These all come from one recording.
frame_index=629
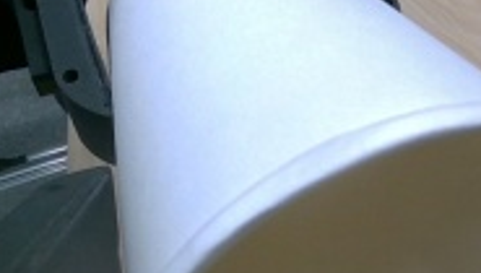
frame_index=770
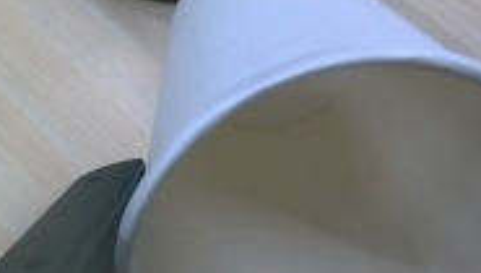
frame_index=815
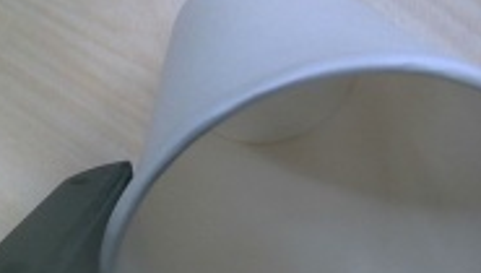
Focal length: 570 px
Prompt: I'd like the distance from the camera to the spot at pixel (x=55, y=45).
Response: 17.7 cm.

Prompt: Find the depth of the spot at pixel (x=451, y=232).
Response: 9.6 cm.

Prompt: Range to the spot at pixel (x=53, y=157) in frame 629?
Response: 139.1 cm.

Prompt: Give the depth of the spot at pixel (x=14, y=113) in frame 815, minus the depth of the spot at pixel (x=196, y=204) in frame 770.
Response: 6.9 cm.

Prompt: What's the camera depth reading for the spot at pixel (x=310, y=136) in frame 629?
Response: 5.6 cm.

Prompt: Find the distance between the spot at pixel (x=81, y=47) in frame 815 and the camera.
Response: 17.6 cm.

